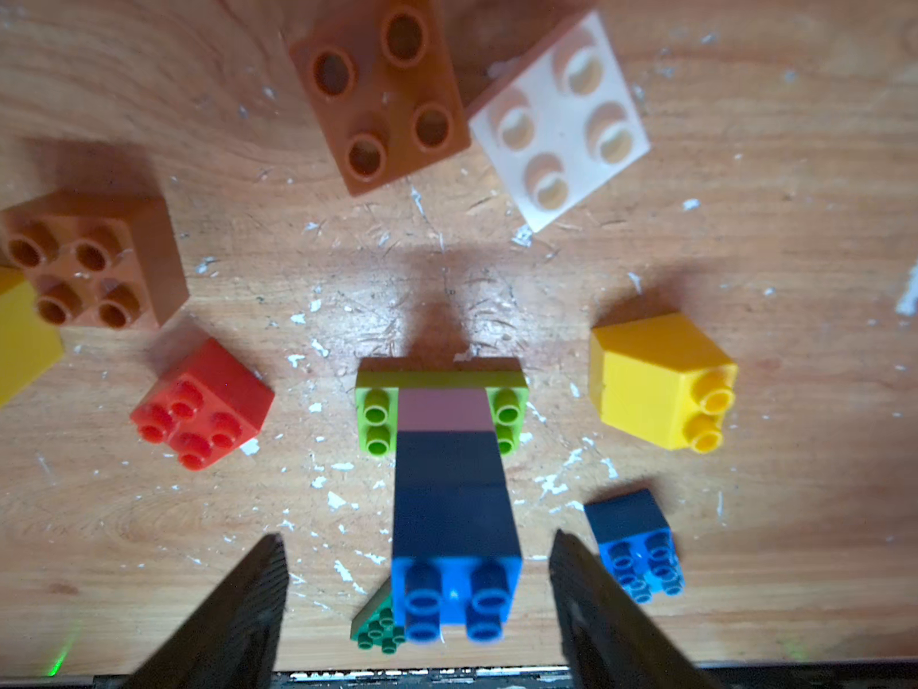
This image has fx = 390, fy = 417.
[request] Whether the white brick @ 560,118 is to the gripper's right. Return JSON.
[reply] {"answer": true}
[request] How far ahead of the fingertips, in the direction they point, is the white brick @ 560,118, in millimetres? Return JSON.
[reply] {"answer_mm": 37}
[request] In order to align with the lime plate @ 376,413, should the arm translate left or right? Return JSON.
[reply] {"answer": "left"}
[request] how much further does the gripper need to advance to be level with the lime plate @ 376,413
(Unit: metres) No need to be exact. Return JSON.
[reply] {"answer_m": 0.05}
